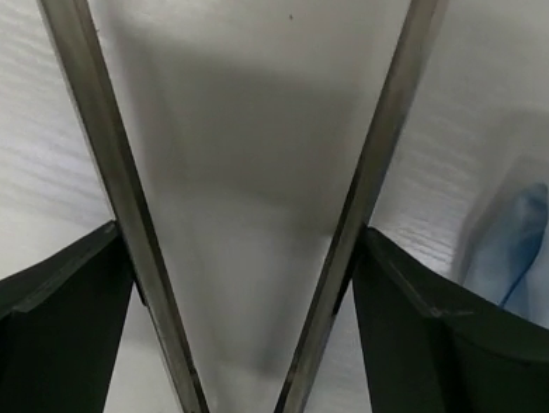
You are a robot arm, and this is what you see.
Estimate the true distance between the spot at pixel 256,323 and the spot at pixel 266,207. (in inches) 1.5
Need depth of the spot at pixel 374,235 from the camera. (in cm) 13.5
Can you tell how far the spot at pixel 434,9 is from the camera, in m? 0.123
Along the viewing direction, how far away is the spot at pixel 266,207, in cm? 14.7
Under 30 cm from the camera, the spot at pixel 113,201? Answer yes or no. yes
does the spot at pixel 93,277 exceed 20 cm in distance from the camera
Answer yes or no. no
